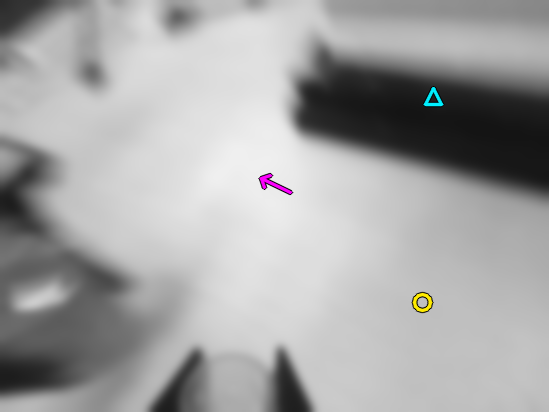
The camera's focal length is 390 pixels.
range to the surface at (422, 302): 0.19 metres.
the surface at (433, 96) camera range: 0.22 metres.
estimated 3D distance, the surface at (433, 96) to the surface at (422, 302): 0.11 metres.
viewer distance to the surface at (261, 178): 0.27 metres.
